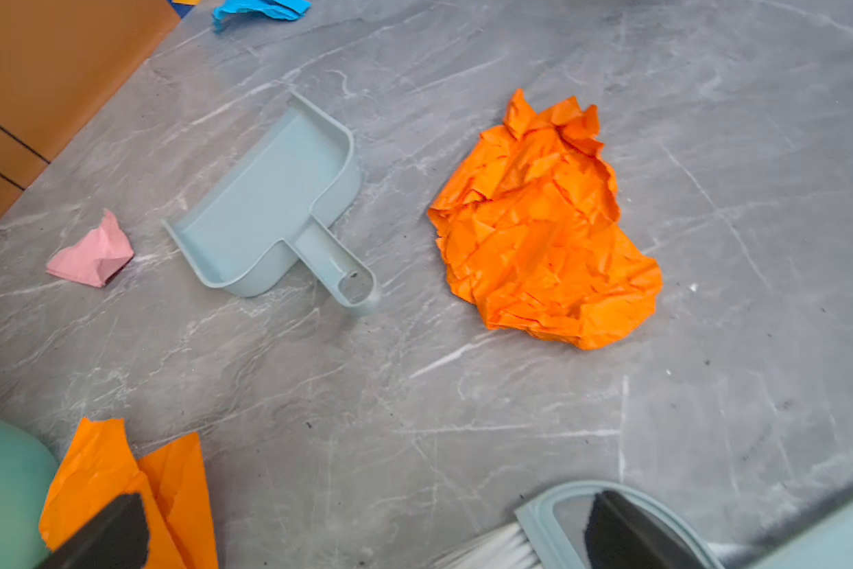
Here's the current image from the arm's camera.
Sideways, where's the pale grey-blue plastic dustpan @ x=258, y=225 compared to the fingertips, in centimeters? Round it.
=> 7 centimeters to the left
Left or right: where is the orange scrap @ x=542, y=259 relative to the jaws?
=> right
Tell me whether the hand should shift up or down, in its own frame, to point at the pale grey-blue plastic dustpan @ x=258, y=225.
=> down
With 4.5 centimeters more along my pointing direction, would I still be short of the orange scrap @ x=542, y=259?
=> yes
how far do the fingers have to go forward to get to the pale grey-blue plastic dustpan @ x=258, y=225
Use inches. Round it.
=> 9 inches
